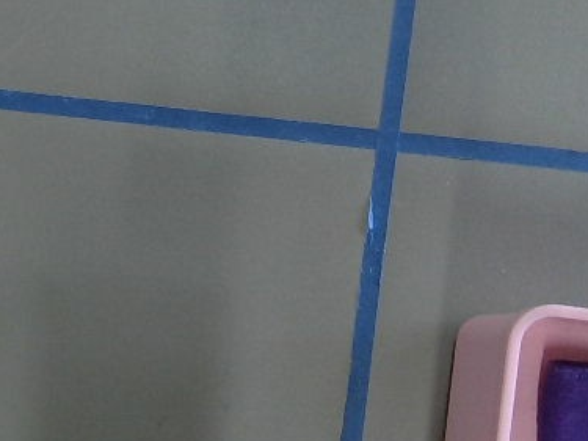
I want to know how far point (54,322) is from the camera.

It's roughly 35.4 centimeters from the lens.

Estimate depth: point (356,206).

Somewhere near 36.3 centimeters.

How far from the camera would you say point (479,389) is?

I'd say 29.8 centimeters.

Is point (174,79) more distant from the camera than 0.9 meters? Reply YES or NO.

NO

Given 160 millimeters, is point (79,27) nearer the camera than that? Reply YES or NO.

NO

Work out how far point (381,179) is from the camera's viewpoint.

It's about 36.5 centimeters away.

